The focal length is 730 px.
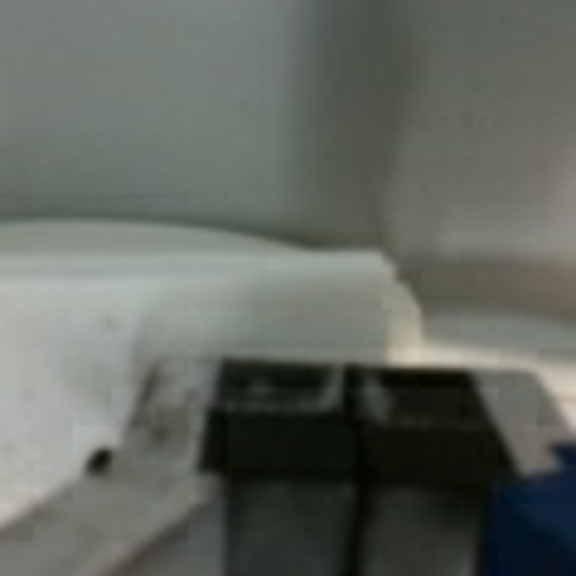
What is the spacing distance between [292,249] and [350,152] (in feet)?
0.038

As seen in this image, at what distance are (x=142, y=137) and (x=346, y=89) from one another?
2.1 centimetres

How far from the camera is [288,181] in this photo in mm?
77

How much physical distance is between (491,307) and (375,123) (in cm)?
2.5

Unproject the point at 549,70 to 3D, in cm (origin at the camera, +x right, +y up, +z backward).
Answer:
(2.6, 2.1, -7.3)

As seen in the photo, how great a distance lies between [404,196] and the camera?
0.255ft

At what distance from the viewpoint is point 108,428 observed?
6.0 cm

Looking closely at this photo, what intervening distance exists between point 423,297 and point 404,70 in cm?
2.4

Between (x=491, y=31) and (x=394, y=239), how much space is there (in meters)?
0.022

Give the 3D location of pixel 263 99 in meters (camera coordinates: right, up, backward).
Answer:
(-0.002, 0.019, -0.074)

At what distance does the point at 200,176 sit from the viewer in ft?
0.253

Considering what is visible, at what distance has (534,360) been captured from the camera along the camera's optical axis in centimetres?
7.8

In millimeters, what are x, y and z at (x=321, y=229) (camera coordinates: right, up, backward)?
(4, 6, -79)

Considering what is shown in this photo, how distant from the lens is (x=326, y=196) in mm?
78

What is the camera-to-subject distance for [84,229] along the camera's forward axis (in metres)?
0.076

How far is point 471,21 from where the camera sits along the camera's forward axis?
71 mm

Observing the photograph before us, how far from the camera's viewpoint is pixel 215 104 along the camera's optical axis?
0.074 metres
